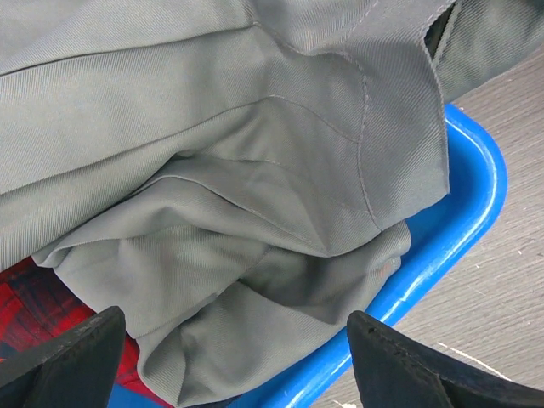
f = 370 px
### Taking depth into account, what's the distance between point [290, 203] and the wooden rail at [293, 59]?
I can't answer that: there isn't a wooden rail in the photo.

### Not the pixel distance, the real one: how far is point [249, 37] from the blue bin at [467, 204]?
17.1 cm

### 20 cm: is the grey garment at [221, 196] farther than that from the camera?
Yep

